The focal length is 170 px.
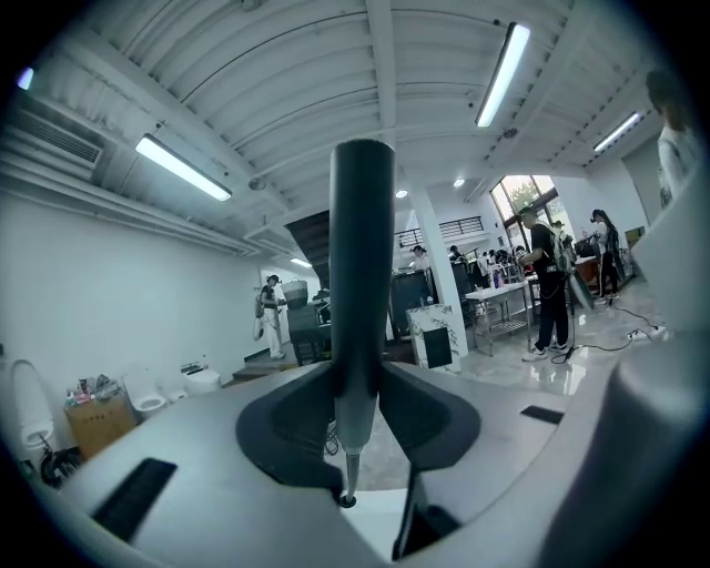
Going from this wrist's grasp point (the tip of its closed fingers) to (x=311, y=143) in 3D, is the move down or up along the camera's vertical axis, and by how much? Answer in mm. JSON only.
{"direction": "up", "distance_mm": 2091}

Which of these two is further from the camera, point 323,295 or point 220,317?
point 323,295

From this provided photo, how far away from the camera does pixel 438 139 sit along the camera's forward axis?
91.13 inches

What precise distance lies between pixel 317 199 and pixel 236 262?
276.3 centimetres

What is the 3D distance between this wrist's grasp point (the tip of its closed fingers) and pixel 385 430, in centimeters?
189.0

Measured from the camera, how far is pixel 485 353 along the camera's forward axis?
228.3 centimetres

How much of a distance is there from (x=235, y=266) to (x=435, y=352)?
15.941ft

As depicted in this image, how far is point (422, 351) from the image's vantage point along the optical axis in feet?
6.937

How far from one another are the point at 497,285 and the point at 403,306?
1.873m

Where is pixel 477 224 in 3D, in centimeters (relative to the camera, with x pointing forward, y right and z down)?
(904.0, 755.4, -341.9)

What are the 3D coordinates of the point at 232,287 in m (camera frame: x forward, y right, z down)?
(3.656, -3.162, 0.234)

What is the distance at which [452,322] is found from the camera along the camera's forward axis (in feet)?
6.907

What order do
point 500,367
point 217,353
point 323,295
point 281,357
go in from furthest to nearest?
point 323,295 → point 281,357 → point 217,353 → point 500,367

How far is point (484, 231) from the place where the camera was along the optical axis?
28.837 feet

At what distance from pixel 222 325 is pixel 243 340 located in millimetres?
741

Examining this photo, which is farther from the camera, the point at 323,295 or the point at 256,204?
the point at 323,295

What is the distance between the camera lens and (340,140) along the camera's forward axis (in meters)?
2.140

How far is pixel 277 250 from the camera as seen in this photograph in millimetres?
4818

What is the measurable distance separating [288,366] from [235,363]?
151.7cm

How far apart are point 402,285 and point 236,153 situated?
350.9cm

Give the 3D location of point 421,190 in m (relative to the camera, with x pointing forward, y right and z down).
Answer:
(3.004, 1.253, -1.762)

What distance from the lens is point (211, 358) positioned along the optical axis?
2609 mm

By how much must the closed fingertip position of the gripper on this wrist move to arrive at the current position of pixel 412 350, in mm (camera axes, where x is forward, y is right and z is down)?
(2565, 919, 1172)

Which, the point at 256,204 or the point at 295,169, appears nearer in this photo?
the point at 295,169

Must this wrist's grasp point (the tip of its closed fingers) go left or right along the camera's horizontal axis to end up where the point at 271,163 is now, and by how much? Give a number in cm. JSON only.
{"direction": "left", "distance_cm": 141.3}

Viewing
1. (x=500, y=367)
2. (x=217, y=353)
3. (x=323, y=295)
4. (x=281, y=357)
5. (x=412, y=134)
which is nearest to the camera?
(x=500, y=367)

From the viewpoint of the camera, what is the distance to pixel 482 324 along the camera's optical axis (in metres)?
2.934
